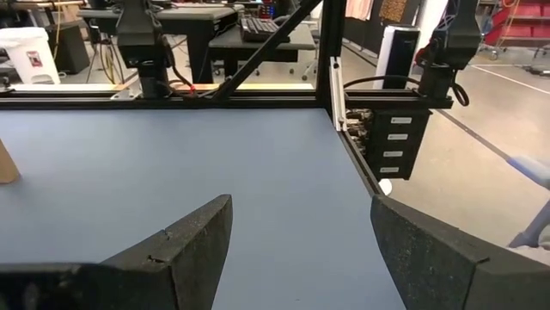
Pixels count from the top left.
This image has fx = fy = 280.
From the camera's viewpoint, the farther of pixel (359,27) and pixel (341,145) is pixel (359,27).
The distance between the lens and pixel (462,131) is 7.7 ft.
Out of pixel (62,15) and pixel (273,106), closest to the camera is pixel (273,106).
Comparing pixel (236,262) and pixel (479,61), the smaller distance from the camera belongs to pixel (236,262).
